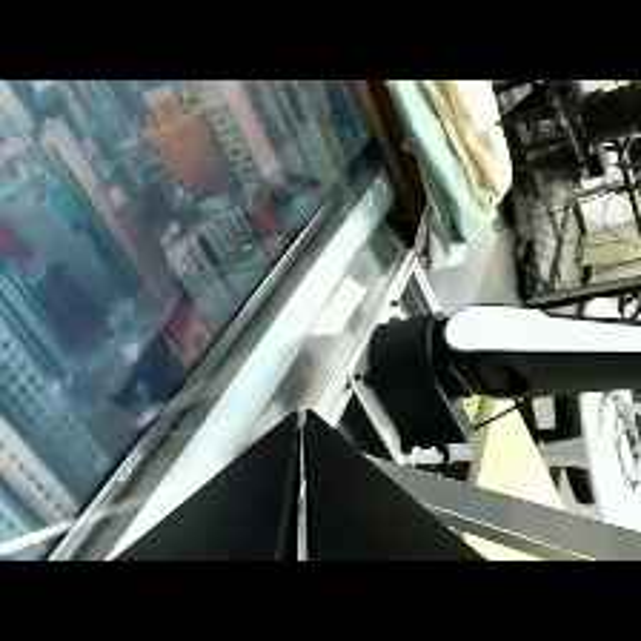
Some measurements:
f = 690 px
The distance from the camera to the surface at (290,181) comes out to 27.9 inches.
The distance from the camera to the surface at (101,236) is 19.4 inches.
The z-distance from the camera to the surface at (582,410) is 57.4 inches.
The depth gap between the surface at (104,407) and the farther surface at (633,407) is 48.6 inches.
